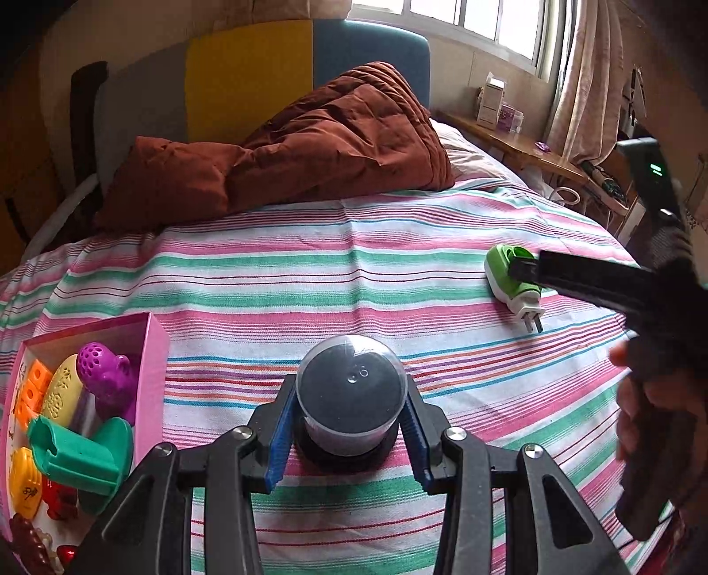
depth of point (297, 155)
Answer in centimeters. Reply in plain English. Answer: It's roughly 25.2 cm from the lens.
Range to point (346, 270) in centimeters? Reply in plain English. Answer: I'd estimate 22.3 cm.
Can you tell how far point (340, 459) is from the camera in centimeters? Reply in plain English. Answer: Roughly 12.0 cm from the viewpoint.
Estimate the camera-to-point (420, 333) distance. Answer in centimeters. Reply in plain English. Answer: Around 19.0 cm.
